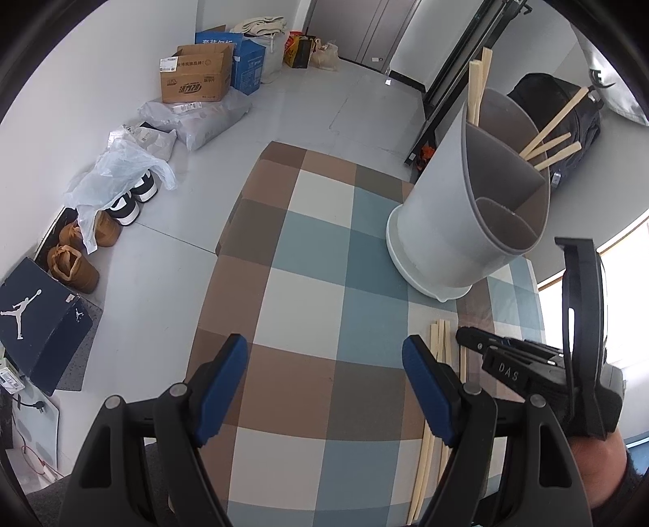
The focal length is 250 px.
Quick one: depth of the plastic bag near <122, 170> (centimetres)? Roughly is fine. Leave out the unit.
46

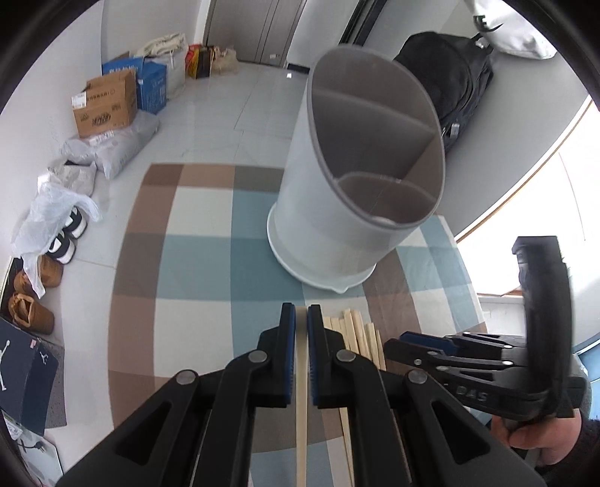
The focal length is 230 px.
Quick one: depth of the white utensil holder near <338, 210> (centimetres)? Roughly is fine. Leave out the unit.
12

